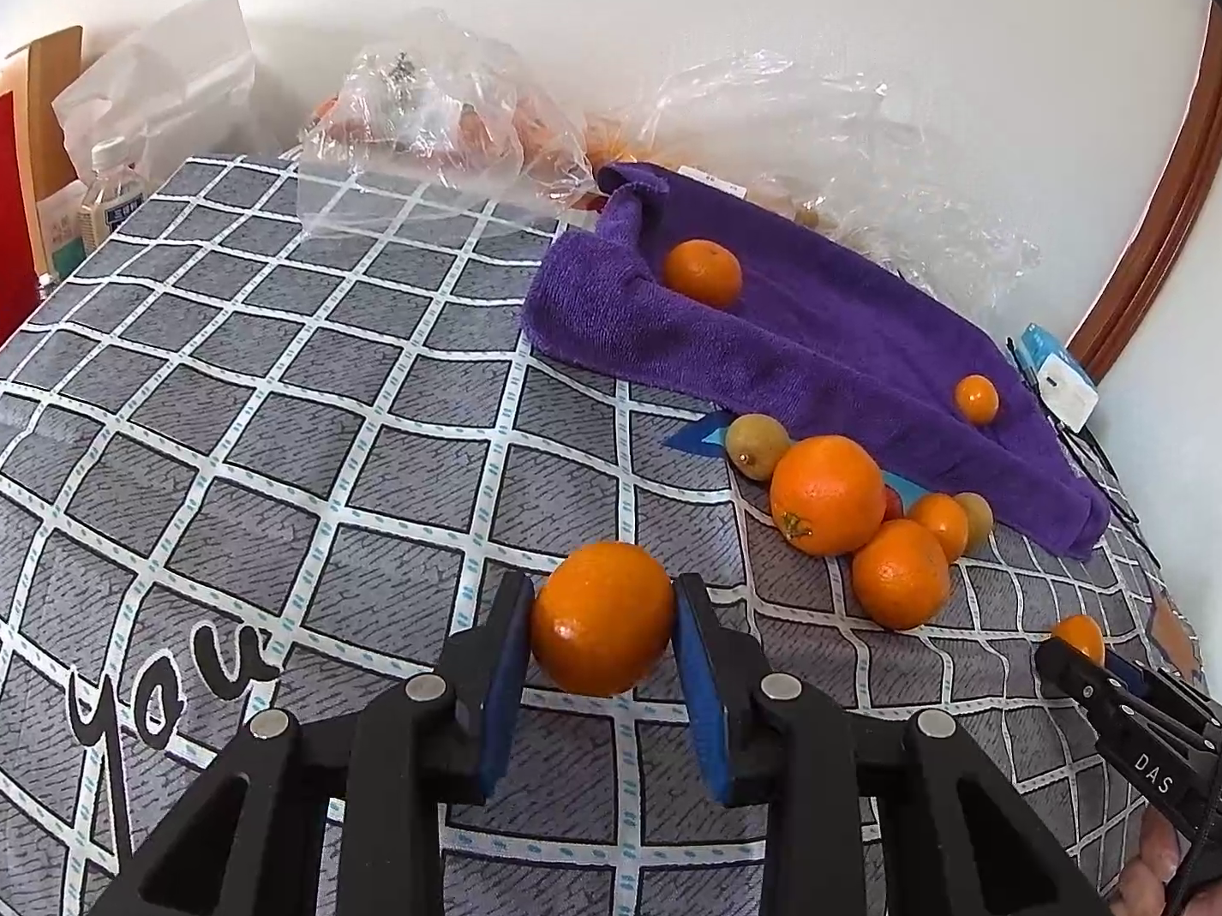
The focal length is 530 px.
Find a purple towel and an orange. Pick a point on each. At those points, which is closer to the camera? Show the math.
Purple towel: at (845, 316), depth ≈ 33.4 cm
Orange: at (602, 618), depth ≈ 9.8 cm
Compare the depths: 9.8 < 33.4
Closer: orange
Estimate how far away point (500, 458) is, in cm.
15.9
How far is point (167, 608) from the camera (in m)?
0.092
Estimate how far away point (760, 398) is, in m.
0.212
